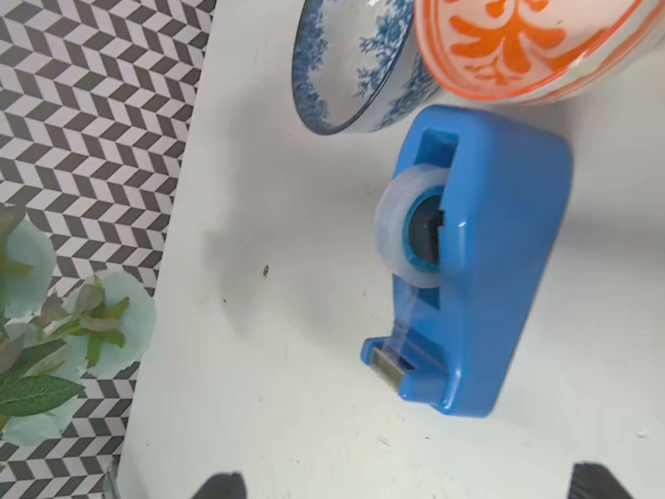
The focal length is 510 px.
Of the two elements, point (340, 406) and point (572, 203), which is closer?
point (572, 203)

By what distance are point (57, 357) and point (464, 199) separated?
289 millimetres

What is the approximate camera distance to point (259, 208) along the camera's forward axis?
16.42 inches

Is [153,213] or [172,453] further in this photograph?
[153,213]

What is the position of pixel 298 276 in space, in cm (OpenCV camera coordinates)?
(-2.0, 1.6, 34.9)

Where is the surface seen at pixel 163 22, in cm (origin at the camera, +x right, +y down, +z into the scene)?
(-22.3, -28.7, 68.1)

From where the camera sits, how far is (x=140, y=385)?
0.60 metres

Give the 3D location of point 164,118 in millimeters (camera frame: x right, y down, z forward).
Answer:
(-225, -169, 701)

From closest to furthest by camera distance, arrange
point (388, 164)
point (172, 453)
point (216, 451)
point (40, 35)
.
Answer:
point (388, 164), point (216, 451), point (172, 453), point (40, 35)

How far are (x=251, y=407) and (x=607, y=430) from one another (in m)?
0.26

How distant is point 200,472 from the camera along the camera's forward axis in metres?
0.43

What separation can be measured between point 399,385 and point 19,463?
2.188ft

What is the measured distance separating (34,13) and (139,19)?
117 mm

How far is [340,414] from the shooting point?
29.1 centimetres

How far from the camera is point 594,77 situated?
0.16m

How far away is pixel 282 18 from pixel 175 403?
13.65 inches

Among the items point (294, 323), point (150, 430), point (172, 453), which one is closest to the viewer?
point (294, 323)

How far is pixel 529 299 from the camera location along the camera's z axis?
0.20 m

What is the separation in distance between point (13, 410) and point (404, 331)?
0.754 ft

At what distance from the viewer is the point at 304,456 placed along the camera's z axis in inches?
12.35

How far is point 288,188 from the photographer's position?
38.2 centimetres

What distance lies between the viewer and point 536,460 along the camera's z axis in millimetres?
190
